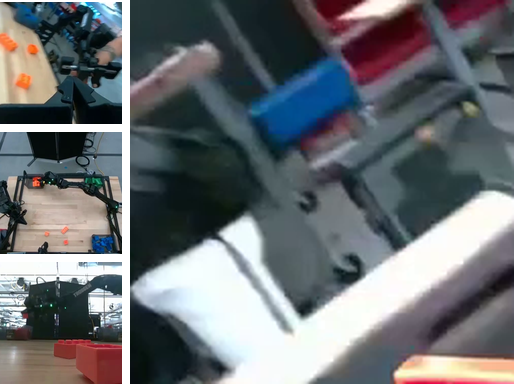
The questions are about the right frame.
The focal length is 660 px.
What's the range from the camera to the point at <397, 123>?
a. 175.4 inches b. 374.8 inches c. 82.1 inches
c.
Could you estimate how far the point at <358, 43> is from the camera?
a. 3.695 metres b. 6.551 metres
a.
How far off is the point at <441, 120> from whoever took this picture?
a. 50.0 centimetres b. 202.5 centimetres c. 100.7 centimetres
b.
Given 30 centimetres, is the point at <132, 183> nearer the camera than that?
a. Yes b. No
b.
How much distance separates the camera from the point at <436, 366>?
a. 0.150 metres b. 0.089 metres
b.
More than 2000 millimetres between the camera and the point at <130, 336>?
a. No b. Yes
b.
